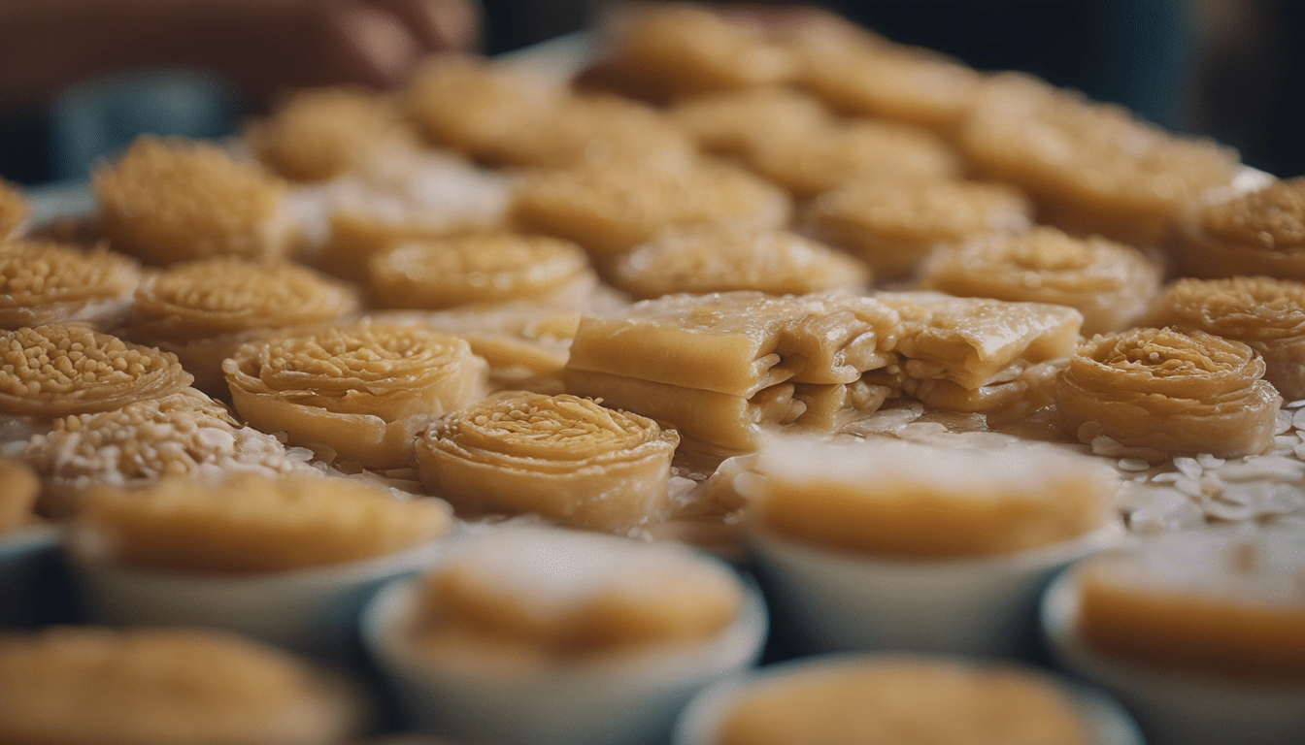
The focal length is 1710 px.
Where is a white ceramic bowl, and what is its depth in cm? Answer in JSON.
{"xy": [250, 598], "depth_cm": 28.1}
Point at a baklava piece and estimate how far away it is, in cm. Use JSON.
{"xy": [252, 525], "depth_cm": 28.2}
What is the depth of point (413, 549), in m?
0.29
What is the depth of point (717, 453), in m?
0.36
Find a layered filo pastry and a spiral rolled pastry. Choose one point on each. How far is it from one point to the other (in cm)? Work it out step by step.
Layered filo pastry: pixel (738, 362), depth ≈ 35.0 cm
Spiral rolled pastry: pixel (552, 460), depth ≈ 33.0 cm
Difference in the image plane ≈ 4.1 cm
Depth difference = 35.0 − 33.0 = 2.0 cm
Distance = √(difference in the image plane² + depth difference²) = √(4.1² + 2.0²) = 4.6 cm
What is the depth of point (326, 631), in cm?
28.8
